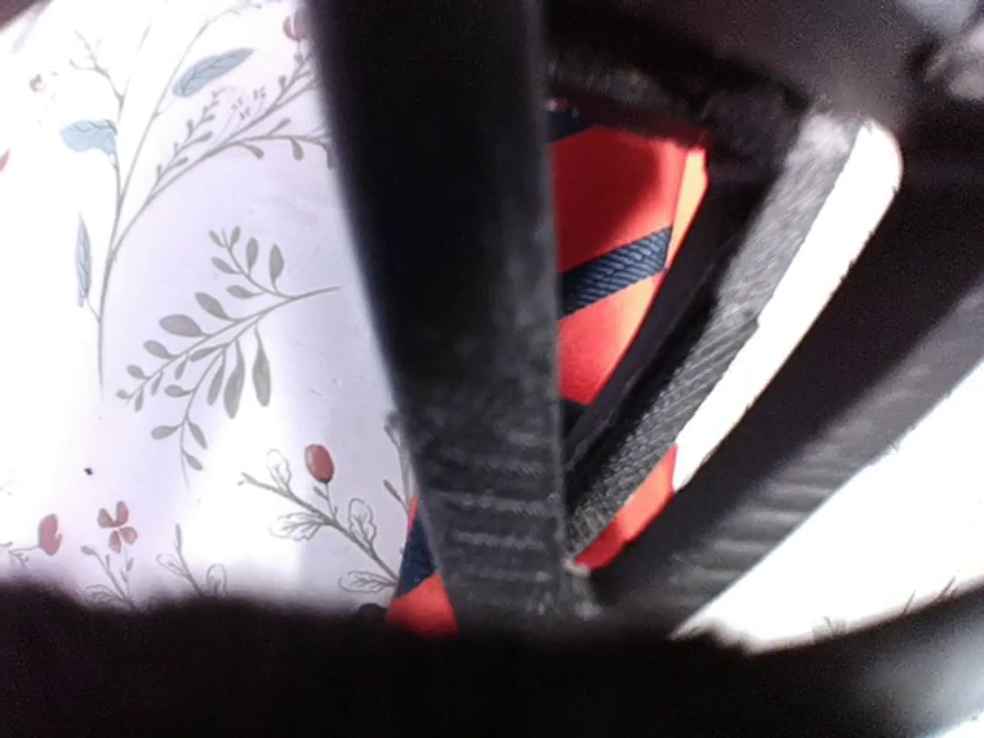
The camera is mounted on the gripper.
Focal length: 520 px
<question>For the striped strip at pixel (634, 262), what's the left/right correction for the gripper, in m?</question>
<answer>Best guess: 0.026 meters to the right.</answer>
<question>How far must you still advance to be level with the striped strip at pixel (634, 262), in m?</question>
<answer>0.027 meters in the pointing direction.</answer>
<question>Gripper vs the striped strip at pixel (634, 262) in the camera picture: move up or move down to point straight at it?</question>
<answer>Up, toward the striped strip at pixel (634, 262).</answer>
